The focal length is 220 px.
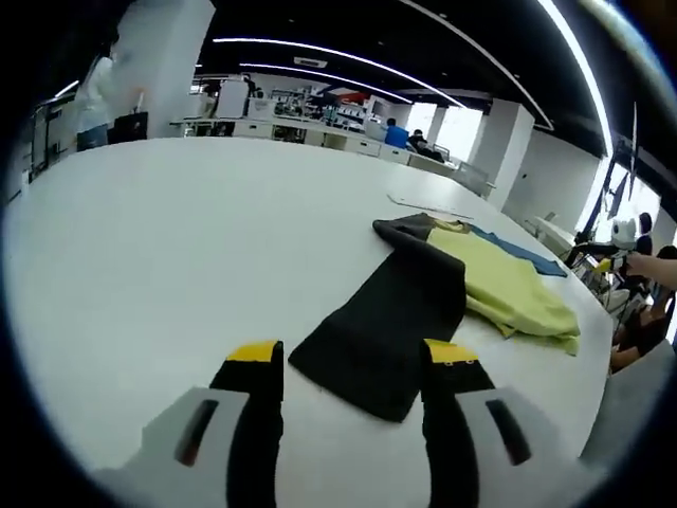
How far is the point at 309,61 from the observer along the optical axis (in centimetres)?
431.6

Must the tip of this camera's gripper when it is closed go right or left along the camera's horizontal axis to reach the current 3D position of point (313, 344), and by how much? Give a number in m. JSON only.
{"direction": "left", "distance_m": 0.022}

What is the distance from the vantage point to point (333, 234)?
0.292 m

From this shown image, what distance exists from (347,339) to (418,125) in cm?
719.4

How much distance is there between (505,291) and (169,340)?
1.264 feet

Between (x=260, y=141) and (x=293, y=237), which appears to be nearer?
(x=293, y=237)

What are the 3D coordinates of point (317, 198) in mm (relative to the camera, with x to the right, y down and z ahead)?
(-55, -87, 385)

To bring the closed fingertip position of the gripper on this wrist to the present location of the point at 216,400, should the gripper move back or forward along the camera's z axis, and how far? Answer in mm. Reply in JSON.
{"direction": "back", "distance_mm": 69}

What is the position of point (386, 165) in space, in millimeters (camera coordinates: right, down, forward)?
(157, -343, 879)

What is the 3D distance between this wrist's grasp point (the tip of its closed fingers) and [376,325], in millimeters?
59

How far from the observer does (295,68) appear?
4588 mm

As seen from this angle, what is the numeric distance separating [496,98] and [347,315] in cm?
524.7

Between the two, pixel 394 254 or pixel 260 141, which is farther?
pixel 260 141

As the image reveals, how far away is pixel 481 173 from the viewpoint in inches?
100.89

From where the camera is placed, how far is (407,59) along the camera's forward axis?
3299 mm

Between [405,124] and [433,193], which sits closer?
[433,193]

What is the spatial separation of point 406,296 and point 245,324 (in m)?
0.152

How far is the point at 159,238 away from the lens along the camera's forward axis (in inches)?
7.40

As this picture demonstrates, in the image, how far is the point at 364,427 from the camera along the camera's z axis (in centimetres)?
10.5

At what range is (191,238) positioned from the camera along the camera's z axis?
206 mm

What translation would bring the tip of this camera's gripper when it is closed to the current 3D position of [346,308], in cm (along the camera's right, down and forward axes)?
(0.0, 0.1, 6.1)

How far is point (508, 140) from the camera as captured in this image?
3.035 m

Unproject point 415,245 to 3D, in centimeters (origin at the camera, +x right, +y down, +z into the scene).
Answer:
(7.9, -0.4, 26.0)

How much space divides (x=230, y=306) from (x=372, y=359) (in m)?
0.117

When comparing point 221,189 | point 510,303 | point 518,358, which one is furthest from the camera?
point 221,189

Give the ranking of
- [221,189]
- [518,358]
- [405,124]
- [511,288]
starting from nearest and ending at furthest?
[518,358] → [511,288] → [221,189] → [405,124]

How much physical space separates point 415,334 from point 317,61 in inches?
256.47
